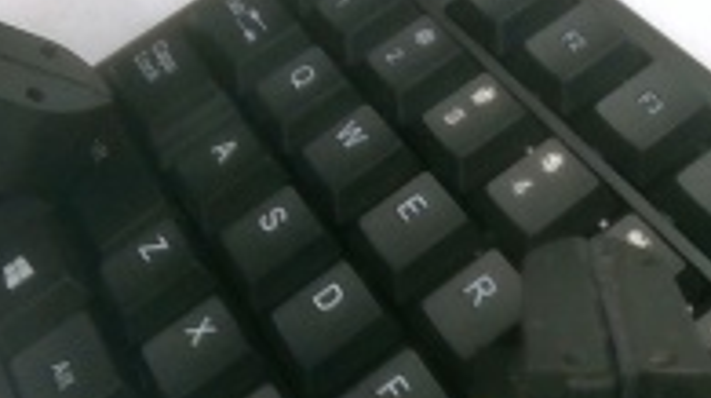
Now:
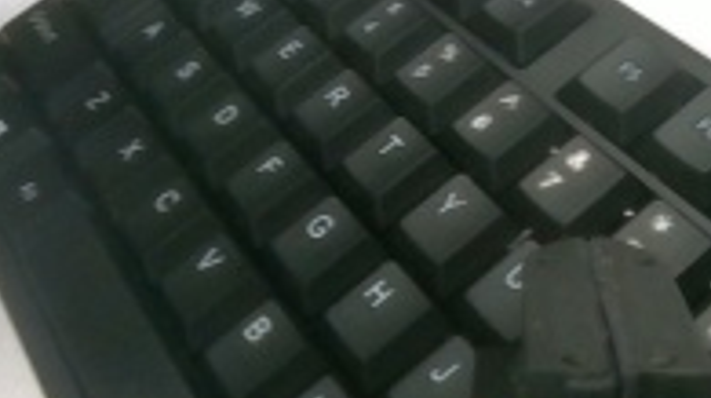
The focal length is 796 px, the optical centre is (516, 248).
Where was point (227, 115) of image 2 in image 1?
[330, 297]
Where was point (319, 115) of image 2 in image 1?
[457, 316]
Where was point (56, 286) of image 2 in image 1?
out of view
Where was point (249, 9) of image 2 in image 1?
[352, 135]
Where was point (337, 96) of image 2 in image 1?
[480, 290]
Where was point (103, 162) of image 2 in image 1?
[163, 344]
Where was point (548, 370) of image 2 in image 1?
on the gripper
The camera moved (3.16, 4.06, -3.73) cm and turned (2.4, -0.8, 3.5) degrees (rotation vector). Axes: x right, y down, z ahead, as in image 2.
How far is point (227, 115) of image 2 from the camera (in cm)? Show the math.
Match in image 1: (330, 297)
Lens distortion: small
With the camera's turn undone = (330, 297) rotated by (-2.4, 0.8, -3.5) degrees = (345, 341)
Shift in y = 341 − 115 = 226 px
Pixels from centre = 341 − 248 = 93 px
Depth = (focal length × move down − pixels from centre × move ahead) / shift = (796 × 4.06 − 93 × (-3.73)) / 226 = (3231.76 − (-346.89)) / 226 = 3578.65 / 226 = 15.8 cm
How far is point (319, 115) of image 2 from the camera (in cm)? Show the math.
Match in image 1: (457, 316)
Lens distortion: small
With the camera's turn undone = (457, 316) rotated by (-2.4, 0.8, -3.5) degrees = (473, 353)
Shift in y = 353 − 115 = 238 px
Pixels from centre = 353 − 248 = 105 px
Depth = (focal length × move down − pixels from centre × move ahead) / shift = (796 × 4.06 − 105 × (-3.73)) / 238 = (3231.76 − (-391.65)) / 238 = 3623.41 / 238 = 15.2 cm
